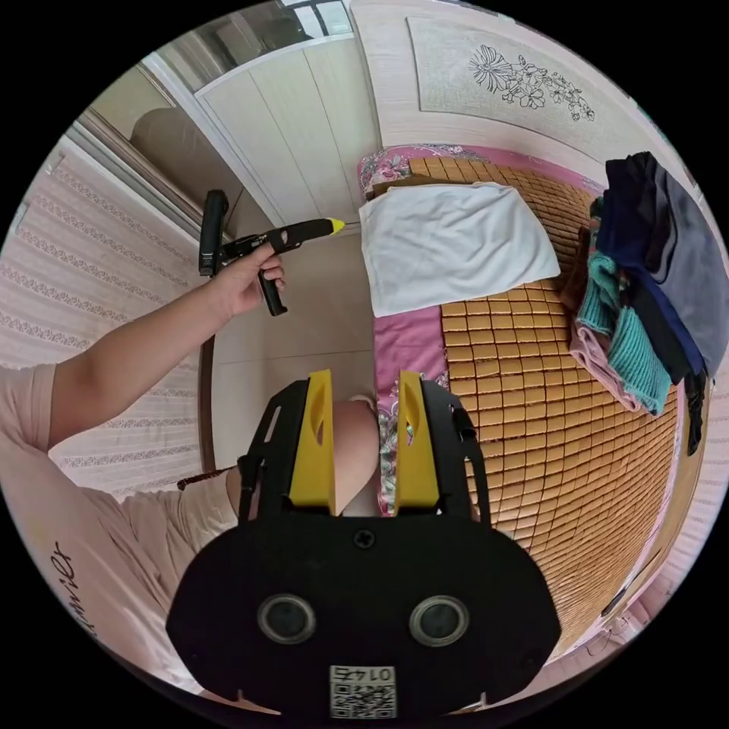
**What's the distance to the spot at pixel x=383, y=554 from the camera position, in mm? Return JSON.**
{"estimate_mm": 40}

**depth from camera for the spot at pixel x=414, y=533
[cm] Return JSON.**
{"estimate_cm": 4.4}

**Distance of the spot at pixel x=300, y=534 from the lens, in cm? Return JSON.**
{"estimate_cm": 4.4}

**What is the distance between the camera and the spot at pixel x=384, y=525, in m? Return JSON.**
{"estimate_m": 0.047}

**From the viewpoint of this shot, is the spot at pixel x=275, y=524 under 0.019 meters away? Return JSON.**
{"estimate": false}

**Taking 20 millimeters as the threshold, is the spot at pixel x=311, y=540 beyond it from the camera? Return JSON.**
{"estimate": true}

